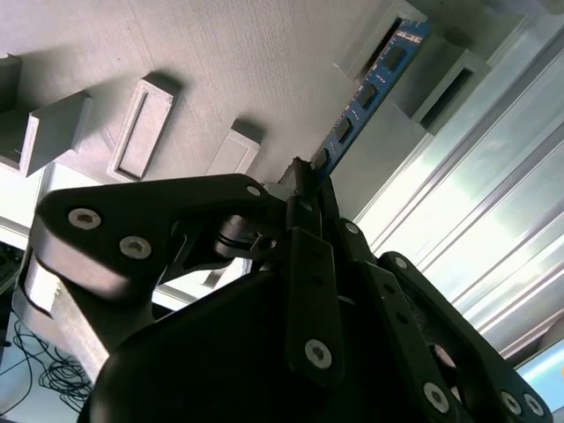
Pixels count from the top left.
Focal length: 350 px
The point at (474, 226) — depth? 22 cm.
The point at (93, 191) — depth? 8 cm.
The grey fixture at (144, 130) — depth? 18 cm.
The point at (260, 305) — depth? 8 cm.
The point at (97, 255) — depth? 7 cm.
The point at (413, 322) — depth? 9 cm.
